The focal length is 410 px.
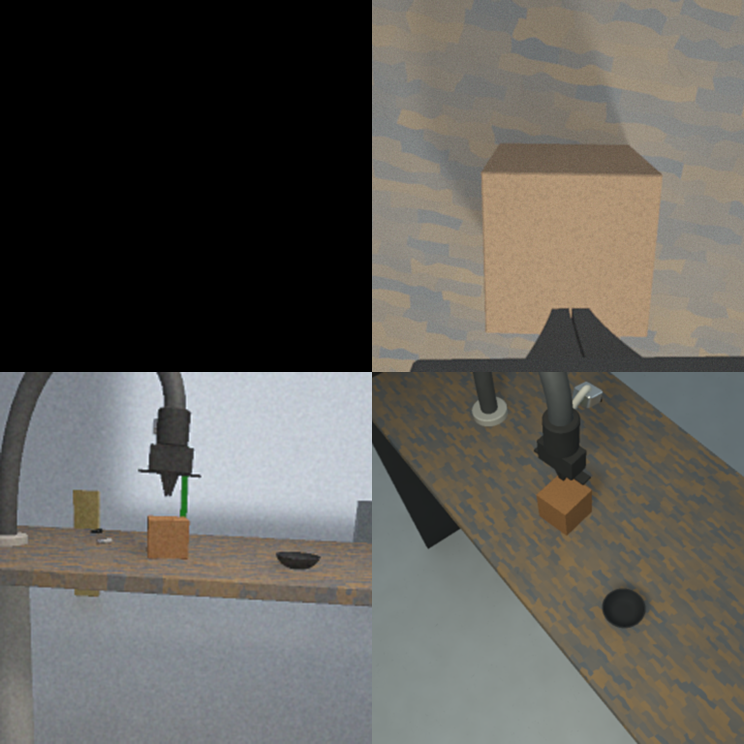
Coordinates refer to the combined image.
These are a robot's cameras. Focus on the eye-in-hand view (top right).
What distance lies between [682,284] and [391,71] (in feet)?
0.792

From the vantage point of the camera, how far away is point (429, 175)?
265 millimetres

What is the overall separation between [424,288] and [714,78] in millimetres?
238

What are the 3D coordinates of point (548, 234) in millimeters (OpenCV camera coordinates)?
(-5, 23, 193)

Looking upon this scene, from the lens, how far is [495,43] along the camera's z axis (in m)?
0.245

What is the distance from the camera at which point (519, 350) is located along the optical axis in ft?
0.996

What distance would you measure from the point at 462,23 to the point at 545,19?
1.95 inches

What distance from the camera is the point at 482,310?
0.294 m

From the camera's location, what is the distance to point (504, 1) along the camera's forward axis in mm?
238

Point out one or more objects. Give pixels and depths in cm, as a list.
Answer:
- box (568, 234): 19.3 cm

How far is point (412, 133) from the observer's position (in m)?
0.258

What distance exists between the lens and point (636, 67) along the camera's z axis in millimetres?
251

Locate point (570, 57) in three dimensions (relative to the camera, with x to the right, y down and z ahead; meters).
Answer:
(0.007, -0.078, 0.248)

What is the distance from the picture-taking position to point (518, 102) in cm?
25.5

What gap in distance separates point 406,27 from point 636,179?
0.166 meters
